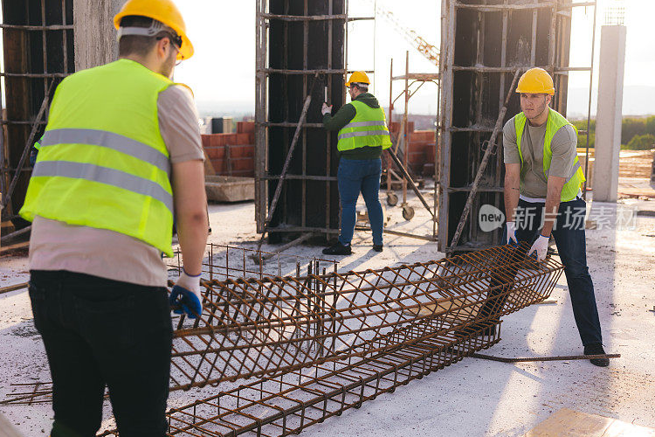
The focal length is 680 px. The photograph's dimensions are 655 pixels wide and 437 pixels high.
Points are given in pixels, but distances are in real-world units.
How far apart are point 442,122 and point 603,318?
327 cm

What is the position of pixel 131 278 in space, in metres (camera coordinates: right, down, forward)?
(-0.63, 0.19, 2.16)

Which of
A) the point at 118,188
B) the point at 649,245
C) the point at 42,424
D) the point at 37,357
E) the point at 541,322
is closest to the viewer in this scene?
the point at 118,188

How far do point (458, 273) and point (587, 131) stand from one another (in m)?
3.70

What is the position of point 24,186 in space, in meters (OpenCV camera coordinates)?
(-4.98, -0.52, 11.06)

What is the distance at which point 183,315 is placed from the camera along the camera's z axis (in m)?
2.98

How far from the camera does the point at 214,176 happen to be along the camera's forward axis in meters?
15.0

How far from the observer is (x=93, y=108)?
86.1 inches

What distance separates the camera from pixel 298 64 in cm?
1014

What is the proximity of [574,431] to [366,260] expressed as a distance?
5.10 metres

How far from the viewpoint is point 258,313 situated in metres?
3.30

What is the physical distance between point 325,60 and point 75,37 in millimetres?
5260

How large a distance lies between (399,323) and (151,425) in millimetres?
2179

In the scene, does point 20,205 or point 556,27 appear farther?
point 20,205

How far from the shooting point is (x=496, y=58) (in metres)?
8.65

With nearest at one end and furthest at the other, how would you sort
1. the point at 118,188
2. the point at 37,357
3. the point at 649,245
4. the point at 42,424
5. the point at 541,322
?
the point at 118,188, the point at 42,424, the point at 37,357, the point at 541,322, the point at 649,245

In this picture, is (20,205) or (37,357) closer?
(37,357)

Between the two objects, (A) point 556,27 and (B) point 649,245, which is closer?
(A) point 556,27

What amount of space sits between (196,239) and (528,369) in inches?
137

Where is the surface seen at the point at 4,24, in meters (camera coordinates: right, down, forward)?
(-5.18, -3.12, 10.81)

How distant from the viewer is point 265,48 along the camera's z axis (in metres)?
9.52

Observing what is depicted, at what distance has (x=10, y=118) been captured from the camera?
10.9 metres

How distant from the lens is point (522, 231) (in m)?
5.49
